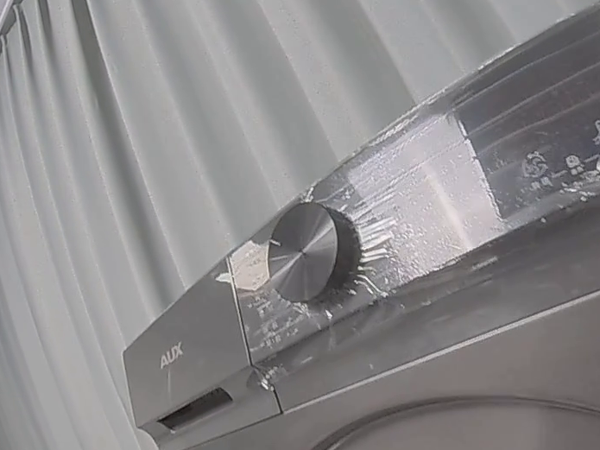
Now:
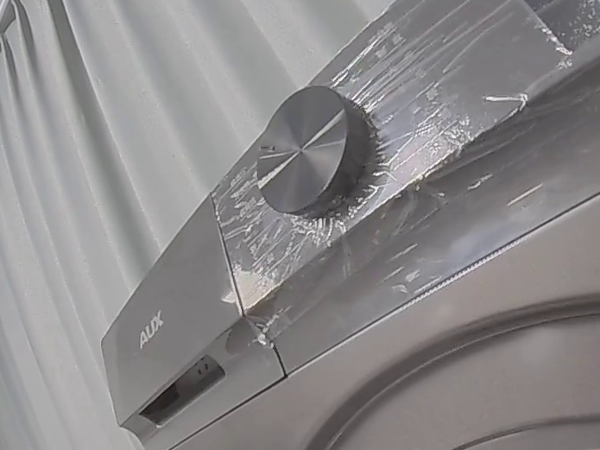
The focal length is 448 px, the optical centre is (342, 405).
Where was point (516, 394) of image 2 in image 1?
[450, 448]
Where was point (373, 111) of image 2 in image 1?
[360, 229]
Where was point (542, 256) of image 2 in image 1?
[471, 359]
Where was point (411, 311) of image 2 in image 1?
[377, 382]
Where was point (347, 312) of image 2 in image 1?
[331, 374]
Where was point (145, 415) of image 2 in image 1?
[162, 422]
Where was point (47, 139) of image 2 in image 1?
[60, 119]
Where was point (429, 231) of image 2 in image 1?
[393, 329]
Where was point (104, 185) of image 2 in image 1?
[115, 172]
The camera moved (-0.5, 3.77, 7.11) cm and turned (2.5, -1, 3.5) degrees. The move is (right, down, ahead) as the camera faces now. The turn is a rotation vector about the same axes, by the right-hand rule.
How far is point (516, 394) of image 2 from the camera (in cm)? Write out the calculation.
Same point in image 1: (450, 448)
Lens distortion: too large to triangulate
Depth by eye ≈ 18.6 cm
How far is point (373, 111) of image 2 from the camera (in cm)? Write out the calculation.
Same point in image 1: (360, 229)
Lens distortion: too large to triangulate
Depth by eye ≈ 16.9 cm
